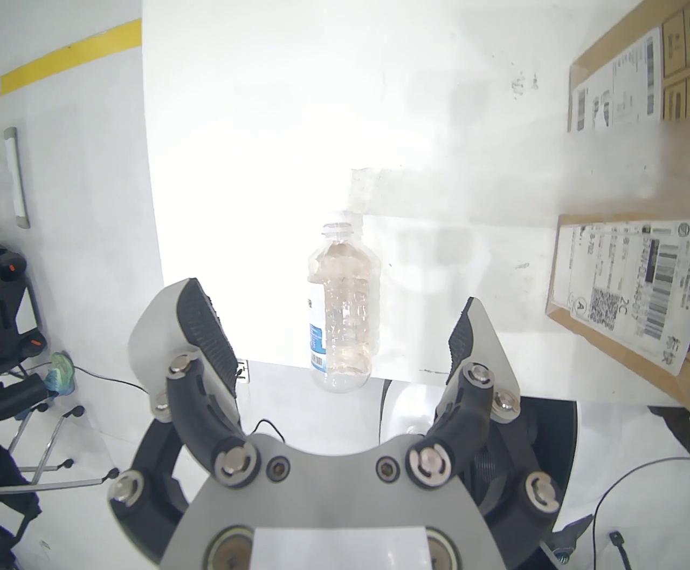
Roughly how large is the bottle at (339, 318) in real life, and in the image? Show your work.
Real size: about 16.8 cm
Opposite edges: (338, 392), (341, 222)
Size in pixels = sqrt((341 - 338)^2 + (392 - 222)^2) = 170 px
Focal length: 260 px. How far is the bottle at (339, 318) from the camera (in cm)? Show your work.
Distance = focal length * real size / size in pixels = 260 * 16.8 / 170 = 25.7 cm
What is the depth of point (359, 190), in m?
0.268
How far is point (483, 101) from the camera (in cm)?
22.6
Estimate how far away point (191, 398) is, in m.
0.074
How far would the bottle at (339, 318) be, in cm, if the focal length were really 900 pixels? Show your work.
Distance = focal length * real size / size in pixels = 900 * 16.8 / 170 = 88.9 cm
